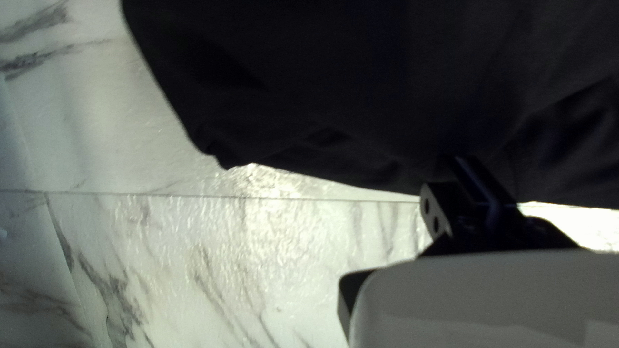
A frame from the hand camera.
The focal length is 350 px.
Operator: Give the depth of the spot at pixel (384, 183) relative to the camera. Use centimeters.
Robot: roughly 21.5 centimeters
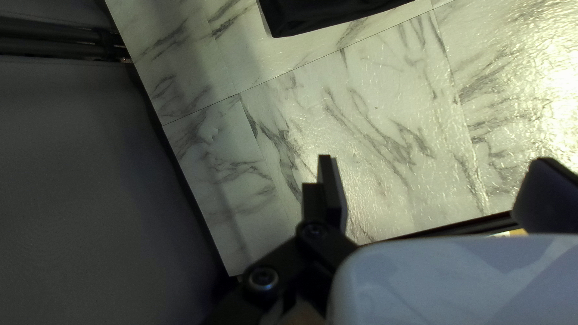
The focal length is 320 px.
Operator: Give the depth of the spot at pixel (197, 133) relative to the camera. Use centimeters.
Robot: roughly 56.2 centimeters
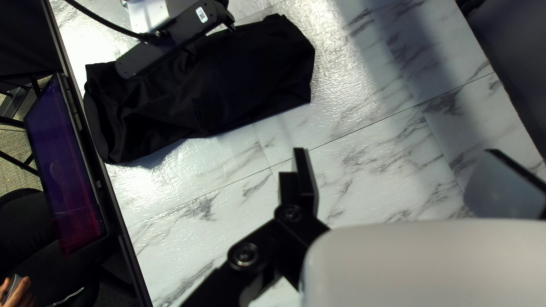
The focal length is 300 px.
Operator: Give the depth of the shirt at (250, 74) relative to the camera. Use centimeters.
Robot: roughly 56.1 centimeters
